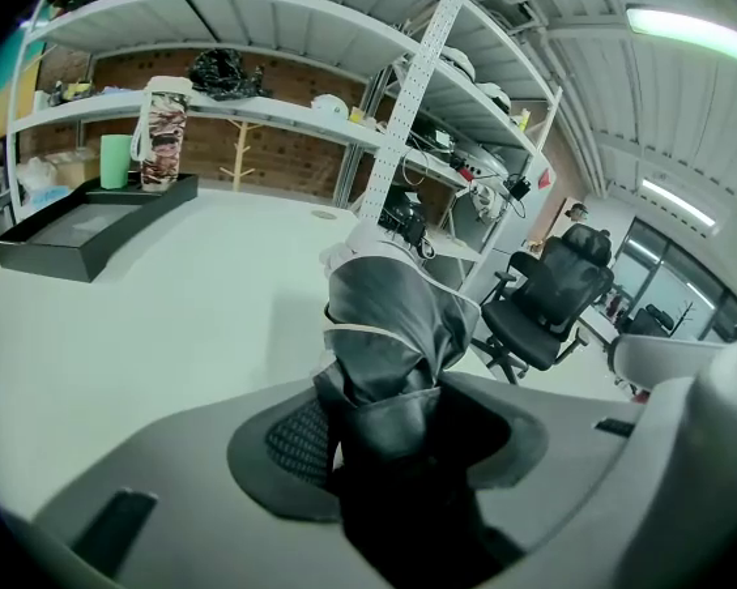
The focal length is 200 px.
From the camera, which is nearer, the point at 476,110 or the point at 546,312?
the point at 476,110

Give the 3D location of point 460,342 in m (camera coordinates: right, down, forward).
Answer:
(0.049, 0.027, 0.099)

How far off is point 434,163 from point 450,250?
1.751 ft

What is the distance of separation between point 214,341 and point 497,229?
60.64 inches

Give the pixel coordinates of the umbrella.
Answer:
(387, 323)

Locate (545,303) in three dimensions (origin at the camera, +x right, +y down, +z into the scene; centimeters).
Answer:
(115.2, 8.2, 101.8)

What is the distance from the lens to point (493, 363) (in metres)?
1.116

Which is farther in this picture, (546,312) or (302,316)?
(546,312)

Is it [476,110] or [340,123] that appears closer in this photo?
[340,123]

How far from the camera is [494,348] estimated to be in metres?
1.148

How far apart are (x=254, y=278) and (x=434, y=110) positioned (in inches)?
60.88

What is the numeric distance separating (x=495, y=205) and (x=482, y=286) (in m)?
0.798

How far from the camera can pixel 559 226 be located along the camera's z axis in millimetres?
2411

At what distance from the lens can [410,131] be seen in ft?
2.534

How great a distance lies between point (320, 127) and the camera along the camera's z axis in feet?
1.829

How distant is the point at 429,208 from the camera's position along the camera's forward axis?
160.9 cm

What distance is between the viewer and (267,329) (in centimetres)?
15.2

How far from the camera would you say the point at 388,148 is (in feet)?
2.165

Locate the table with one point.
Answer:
(161, 298)
